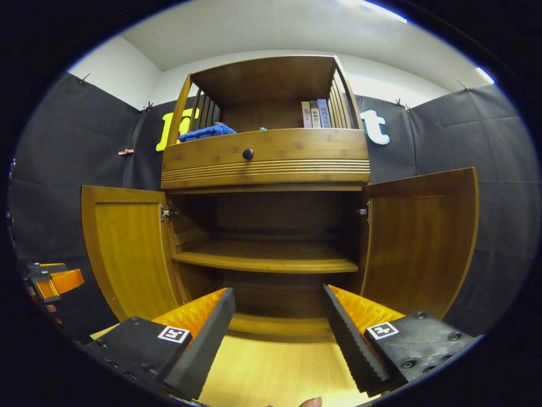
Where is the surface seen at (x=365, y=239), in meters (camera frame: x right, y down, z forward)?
(0.218, 0.093, 0.369)

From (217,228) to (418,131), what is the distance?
1.430m

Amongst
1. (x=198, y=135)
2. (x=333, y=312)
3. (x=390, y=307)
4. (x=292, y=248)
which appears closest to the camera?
(x=333, y=312)

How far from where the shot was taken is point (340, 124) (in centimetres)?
58.8

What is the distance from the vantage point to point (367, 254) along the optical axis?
1.148ft

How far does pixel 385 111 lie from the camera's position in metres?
0.920

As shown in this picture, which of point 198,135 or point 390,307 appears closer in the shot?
point 390,307

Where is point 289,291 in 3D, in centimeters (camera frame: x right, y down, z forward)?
(9.0, 48.2, 77.3)

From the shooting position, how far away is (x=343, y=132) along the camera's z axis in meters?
0.392

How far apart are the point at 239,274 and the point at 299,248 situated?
1.263 feet

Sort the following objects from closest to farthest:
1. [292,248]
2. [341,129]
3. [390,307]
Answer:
[390,307], [341,129], [292,248]

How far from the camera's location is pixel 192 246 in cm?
57.1

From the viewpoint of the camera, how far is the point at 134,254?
0.314 metres

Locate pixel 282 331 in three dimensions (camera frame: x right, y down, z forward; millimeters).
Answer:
(35, 501, 479)

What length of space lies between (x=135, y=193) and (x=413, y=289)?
0.575m

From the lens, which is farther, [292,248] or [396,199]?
[292,248]

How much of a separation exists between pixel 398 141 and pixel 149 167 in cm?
156.9

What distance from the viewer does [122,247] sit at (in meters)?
0.283

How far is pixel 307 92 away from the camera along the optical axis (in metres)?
0.715

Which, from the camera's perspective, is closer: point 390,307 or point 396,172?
point 390,307

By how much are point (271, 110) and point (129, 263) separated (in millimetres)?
936

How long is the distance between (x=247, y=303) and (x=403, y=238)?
27.01 inches

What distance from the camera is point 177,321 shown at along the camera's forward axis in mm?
79
